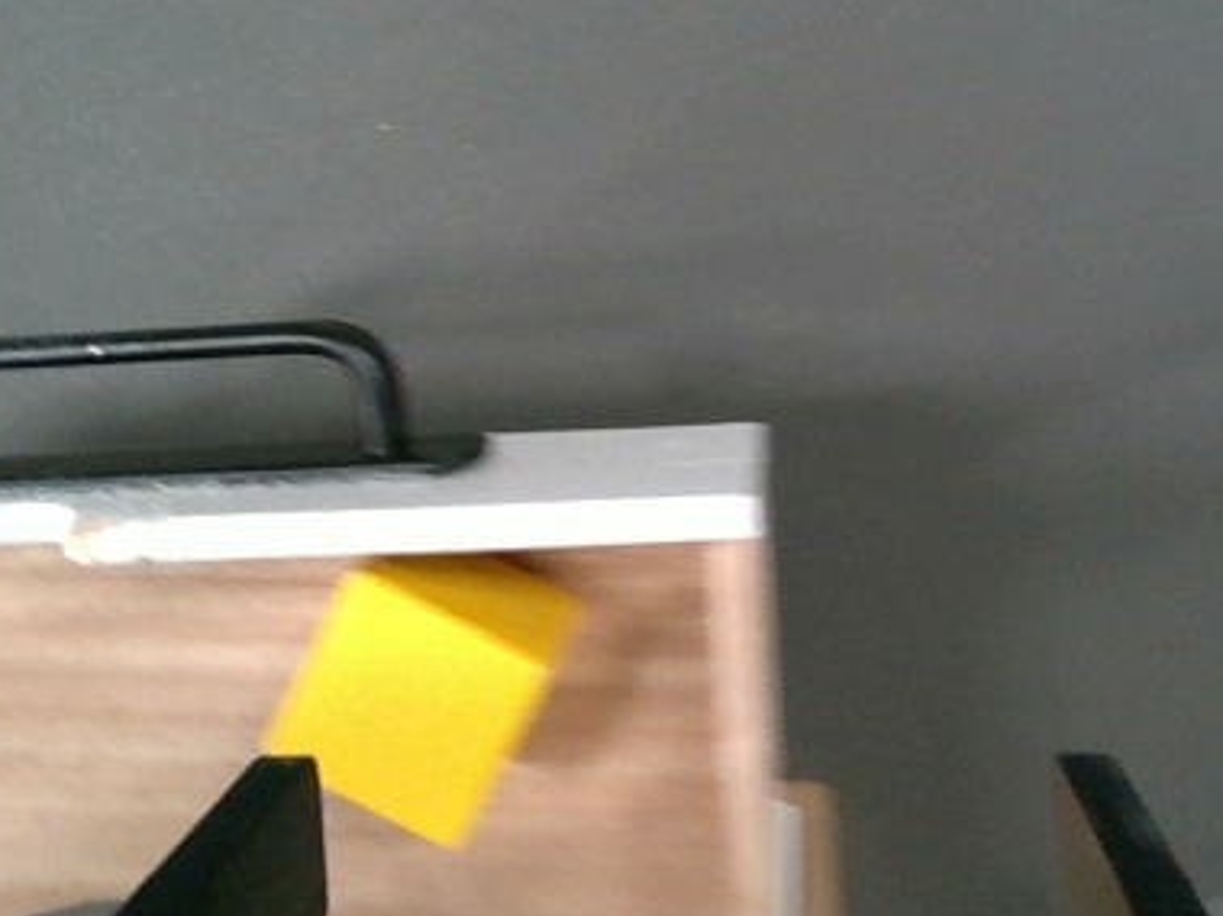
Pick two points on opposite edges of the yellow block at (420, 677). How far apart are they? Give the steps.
Real size ≈ 5.1 cm
Endpoints: (320, 627), (525, 730)
Size in pixels = √((525 − 320)² + (730 − 627)²) = 229 px
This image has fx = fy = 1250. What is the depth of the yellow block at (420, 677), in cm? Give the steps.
Distance = focal length × real size / size in pixels = 1250 × 5.1 / 229 = 27.8 cm
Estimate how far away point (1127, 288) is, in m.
0.42
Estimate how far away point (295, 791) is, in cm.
14.3
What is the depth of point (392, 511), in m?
0.24
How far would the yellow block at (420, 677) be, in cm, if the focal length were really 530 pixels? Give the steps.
Distance = focal length × real size / size in pixels = 530 × 5.1 / 229 = 11.8 cm
